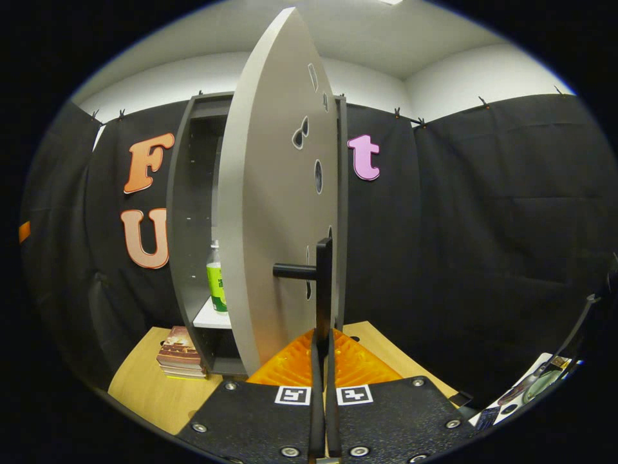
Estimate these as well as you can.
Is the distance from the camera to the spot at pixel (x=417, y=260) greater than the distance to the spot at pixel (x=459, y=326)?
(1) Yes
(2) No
(1) Yes
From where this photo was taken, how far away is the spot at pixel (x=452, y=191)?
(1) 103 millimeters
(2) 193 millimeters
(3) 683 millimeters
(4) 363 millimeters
(3) 683 millimeters
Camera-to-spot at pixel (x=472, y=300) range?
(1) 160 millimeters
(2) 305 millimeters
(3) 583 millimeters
(3) 583 millimeters
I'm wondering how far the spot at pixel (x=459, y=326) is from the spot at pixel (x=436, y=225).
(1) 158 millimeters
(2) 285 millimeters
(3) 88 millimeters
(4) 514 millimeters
(4) 514 millimeters
